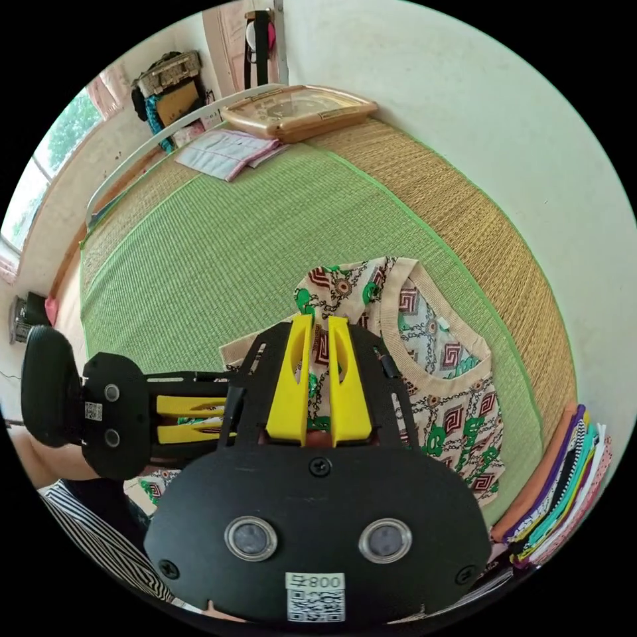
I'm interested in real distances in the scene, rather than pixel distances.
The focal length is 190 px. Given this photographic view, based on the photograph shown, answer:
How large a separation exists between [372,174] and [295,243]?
0.250 meters

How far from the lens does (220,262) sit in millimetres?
303

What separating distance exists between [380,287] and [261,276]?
0.194 metres

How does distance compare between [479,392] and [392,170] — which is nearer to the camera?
[479,392]

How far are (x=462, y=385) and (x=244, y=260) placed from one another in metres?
0.437

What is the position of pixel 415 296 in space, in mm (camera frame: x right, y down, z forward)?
(151, -45, 276)

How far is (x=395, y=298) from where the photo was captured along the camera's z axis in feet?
0.903

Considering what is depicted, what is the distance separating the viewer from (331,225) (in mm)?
305

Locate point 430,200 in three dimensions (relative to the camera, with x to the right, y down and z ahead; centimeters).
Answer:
(23.6, -26.6, 30.8)

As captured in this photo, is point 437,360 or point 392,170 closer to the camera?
point 437,360

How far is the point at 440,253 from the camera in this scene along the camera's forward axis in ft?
0.945

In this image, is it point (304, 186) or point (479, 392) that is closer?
point (479, 392)

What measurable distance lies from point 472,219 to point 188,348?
25.09 inches

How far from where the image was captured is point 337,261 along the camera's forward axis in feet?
0.955

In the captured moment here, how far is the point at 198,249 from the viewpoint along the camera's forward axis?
31.1 cm

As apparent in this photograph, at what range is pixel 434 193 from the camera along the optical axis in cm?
31.1

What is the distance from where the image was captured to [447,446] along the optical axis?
24.0 centimetres

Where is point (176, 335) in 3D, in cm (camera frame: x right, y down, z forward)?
(-26.7, 2.0, 28.2)

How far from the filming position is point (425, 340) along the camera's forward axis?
0.882ft

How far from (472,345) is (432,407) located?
0.421ft

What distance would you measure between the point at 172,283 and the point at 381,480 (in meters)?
0.432
